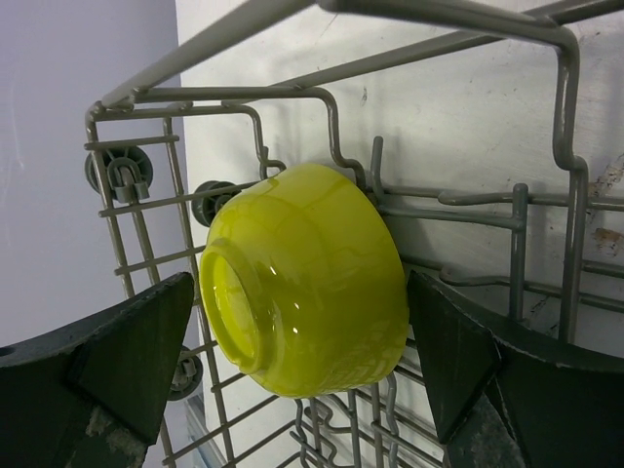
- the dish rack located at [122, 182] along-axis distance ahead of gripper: 57 mm.
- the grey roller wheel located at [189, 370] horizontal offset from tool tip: 68 mm left.
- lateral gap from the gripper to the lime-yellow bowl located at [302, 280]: 3 mm right.
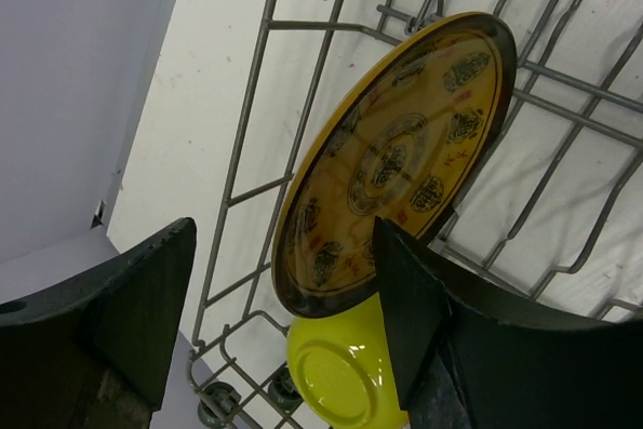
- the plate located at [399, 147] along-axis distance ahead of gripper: 54 mm.
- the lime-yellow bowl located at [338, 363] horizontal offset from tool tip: 30 mm right.
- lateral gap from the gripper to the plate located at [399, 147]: 51 mm right.
